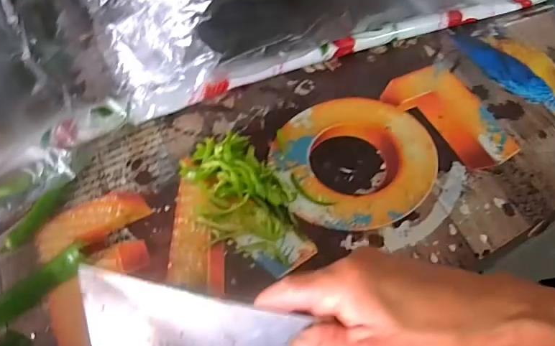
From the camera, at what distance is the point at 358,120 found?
41.3 centimetres

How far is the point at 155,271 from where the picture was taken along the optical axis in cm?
33.9

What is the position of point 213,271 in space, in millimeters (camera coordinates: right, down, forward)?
(-50, 77, 336)

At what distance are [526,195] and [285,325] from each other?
259 mm

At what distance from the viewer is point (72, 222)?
14.52 inches

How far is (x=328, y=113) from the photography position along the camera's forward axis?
419mm

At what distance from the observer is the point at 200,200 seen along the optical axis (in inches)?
14.62

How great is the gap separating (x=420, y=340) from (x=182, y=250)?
0.712ft

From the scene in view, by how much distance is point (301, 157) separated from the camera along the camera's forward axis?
15.51 inches

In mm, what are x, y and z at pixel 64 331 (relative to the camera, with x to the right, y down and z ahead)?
(-171, 127, 310)

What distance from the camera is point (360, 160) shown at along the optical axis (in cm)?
38.8

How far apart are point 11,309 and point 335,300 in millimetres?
283

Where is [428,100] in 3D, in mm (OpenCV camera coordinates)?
(152, -74, 424)

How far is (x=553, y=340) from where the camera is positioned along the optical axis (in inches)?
6.95

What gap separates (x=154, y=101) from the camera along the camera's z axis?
15.70 inches

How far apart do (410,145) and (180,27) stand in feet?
0.742

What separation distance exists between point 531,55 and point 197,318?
1.560 feet

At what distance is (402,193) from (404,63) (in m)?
0.170
